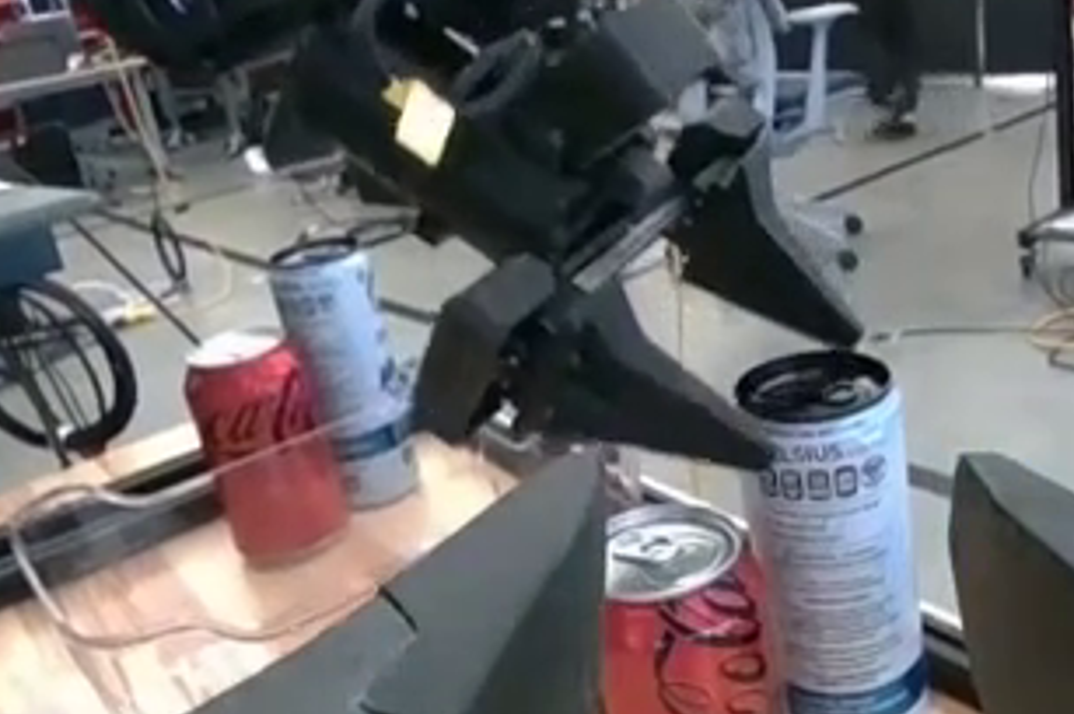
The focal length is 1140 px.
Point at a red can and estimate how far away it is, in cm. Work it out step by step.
Position in the image: (278, 477)
Edges: (229, 335), (302, 554)
Size in pixels = √((302 - 229)² + (554 - 335)²) = 231 px
Physical size ≈ 12.8 cm
Distance from the camera = focal length · physical size / size in pixels = 1140 · 12.8 / 231 = 63.2 cm
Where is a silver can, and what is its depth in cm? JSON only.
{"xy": [830, 498], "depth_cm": 36.7}
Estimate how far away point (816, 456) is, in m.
0.36
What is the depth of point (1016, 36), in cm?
522.4
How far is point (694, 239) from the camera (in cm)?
43.4
